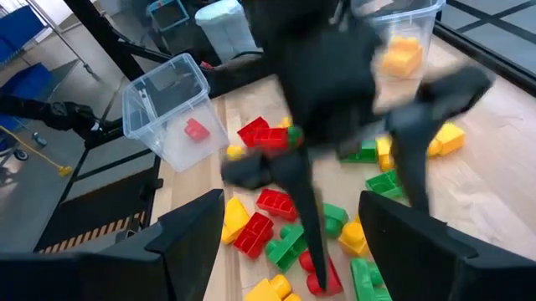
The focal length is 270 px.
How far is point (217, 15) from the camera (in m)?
2.19
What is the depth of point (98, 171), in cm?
241.6
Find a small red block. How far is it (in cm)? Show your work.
Location: (255, 235)
Opposite edges: (243, 253), (267, 217)
Apparent size = √((267 - 243)² + (253 - 217)²) = 43 px
Real size ≈ 6.2 cm
Depth = focal length · real size / apparent size = 270 · 6.2 / 43 = 38.9 cm
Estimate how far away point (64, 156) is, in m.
2.85
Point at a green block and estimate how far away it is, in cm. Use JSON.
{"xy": [283, 250], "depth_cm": 37.7}
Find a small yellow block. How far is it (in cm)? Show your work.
Location: (237, 216)
Opposite edges: (232, 241), (239, 201)
Apparent size = √((239 - 232)² + (241 - 201)²) = 41 px
Real size ≈ 6.6 cm
Depth = focal length · real size / apparent size = 270 · 6.6 / 41 = 43.5 cm
